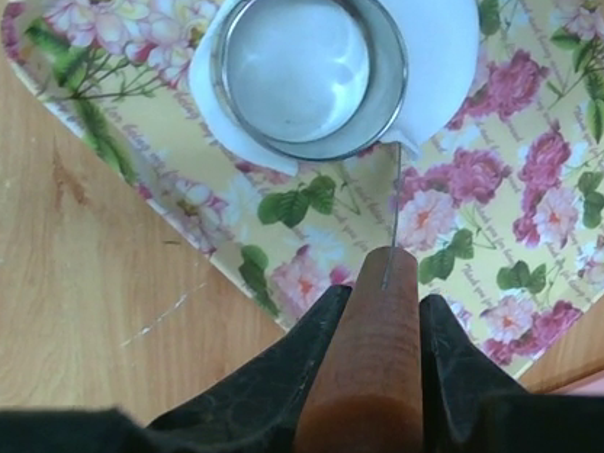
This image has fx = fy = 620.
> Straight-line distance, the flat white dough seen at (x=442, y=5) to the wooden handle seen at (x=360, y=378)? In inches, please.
8.3
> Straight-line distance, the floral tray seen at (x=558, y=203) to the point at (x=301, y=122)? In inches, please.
6.2
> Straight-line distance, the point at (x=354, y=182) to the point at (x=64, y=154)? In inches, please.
4.7
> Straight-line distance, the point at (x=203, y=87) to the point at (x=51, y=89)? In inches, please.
2.1
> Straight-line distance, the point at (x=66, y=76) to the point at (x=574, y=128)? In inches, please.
9.5
